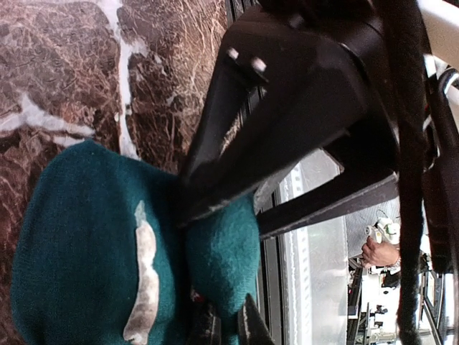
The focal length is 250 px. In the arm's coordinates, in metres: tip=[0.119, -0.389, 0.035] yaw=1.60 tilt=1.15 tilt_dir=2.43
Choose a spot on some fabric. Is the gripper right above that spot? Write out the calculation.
Fabric: at (75, 276)
Going straight down, the gripper lands at: (187, 296)
Offset right in the picture ~ -0.058 m
Offset up in the picture ~ 0.012 m
Picture right, in the arm's axes = (cos(yaw), sin(yaw)) = (cos(1.60), sin(1.60)) = (-0.029, 1.000)
Picture up, in the arm's axes = (-sin(yaw), cos(yaw)) = (-1.000, -0.029)
Move = offset right * picture right + offset up * picture up = -0.058 * (-0.029, 1.000) + 0.012 * (-1.000, -0.029) = (-0.010, -0.058) m
New position = tip + move = (0.119, -0.389) + (-0.010, -0.058) = (0.109, -0.447) m
Distance to move = sqrt((-0.010)**2 + (-0.058)**2) = 0.059 m
Lined up (within 0.02 m)? 0.059 >= 0.02, so no
